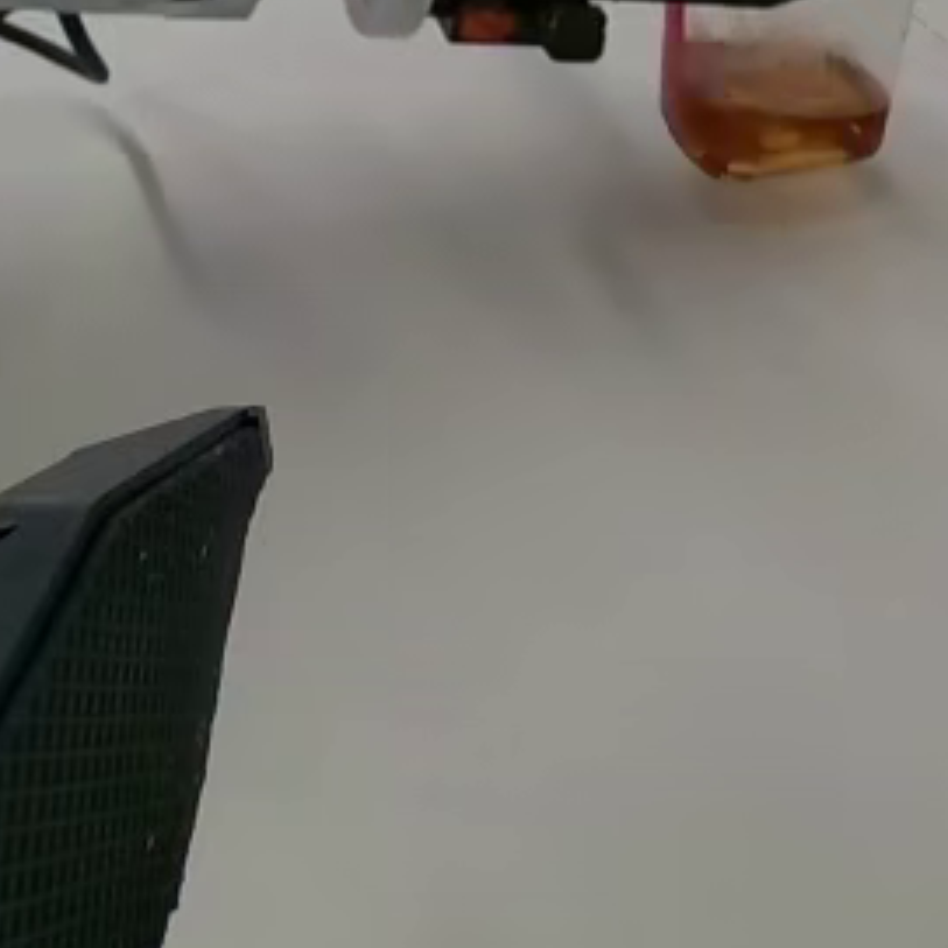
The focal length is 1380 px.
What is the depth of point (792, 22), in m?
0.347
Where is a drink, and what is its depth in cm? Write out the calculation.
Position in the image: (757, 110)
Edge pixels: (666, 108), (886, 108)
Span in the image = 886 - 666 = 220 px
Real span ~ 6.1 cm
Distance = focal length * real span / span in the image = 1380 * 6.1 / 220 = 38.3 cm
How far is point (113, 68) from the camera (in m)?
0.399
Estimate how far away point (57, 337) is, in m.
0.313
